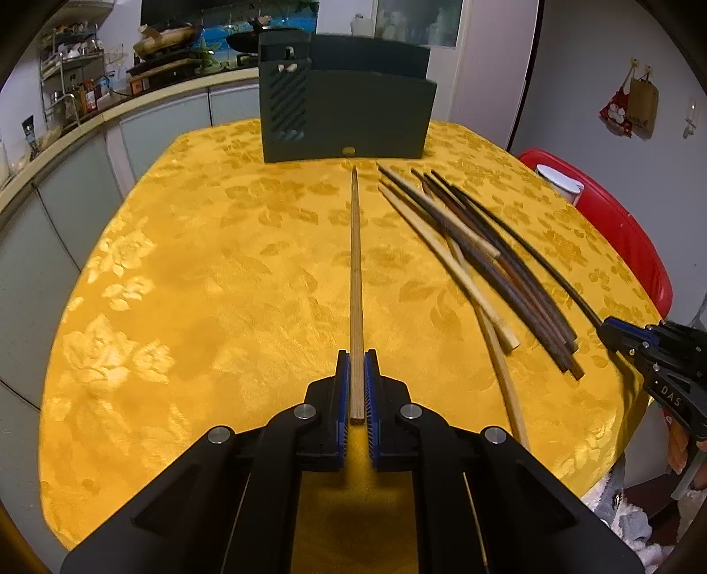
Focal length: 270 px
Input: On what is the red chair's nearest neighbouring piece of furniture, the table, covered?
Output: The table is covered with a yellow cloth that has a floral pattern.
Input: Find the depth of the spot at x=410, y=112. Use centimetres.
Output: 27.4
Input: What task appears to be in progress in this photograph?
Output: A gripper appears to be picking up chopsticks, possibly to place them in the dark container.
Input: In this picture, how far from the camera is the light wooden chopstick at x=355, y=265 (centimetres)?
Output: 18.2
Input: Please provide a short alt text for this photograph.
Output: Robot gripper over chopsticks on a yellow floral tablecloth
